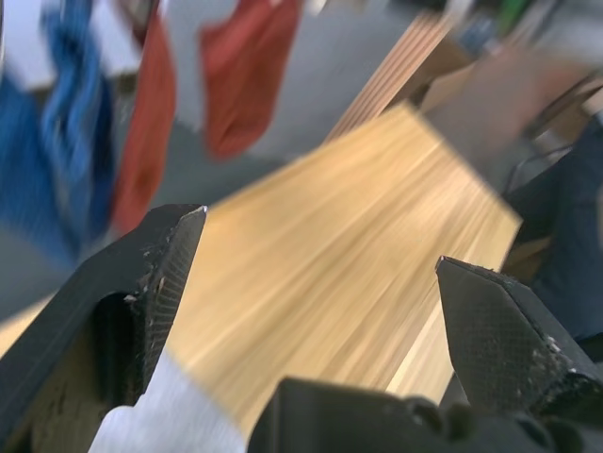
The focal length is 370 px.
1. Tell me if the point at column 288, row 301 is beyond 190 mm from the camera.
yes
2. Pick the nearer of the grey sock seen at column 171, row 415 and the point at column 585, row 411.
the point at column 585, row 411
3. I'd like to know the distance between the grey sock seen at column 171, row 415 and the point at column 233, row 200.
around 215 mm
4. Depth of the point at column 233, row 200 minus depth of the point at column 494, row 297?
around 324 mm
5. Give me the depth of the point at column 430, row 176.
around 538 mm
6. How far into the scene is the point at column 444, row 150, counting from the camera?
around 588 mm
